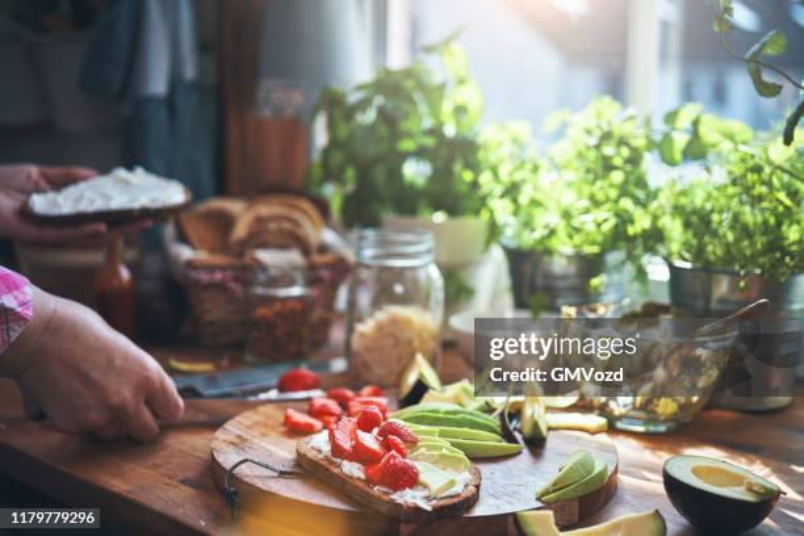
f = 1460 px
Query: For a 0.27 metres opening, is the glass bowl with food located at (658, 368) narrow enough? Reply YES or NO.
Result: YES
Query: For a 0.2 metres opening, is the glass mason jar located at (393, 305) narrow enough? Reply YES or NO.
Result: YES
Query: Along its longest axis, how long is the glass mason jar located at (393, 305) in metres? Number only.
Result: 0.17
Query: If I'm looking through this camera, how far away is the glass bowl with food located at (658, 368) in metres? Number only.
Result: 1.34
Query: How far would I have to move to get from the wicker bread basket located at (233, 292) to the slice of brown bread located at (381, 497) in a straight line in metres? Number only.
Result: 0.56
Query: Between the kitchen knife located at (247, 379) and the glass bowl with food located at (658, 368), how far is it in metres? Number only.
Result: 0.43
